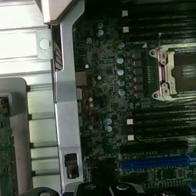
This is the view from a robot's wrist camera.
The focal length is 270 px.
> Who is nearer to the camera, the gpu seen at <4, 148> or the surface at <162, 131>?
The gpu seen at <4, 148>.
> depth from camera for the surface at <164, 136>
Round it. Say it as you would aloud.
Thirty-six centimetres.
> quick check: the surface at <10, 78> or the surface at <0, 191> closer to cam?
The surface at <0, 191>.
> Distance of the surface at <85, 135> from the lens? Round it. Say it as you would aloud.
Thirty-five centimetres.
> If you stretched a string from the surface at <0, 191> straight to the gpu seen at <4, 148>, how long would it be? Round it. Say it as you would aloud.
Five centimetres.
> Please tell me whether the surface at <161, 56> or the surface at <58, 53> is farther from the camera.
The surface at <161, 56>.
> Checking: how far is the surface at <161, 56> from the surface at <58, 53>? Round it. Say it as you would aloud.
Eighteen centimetres.
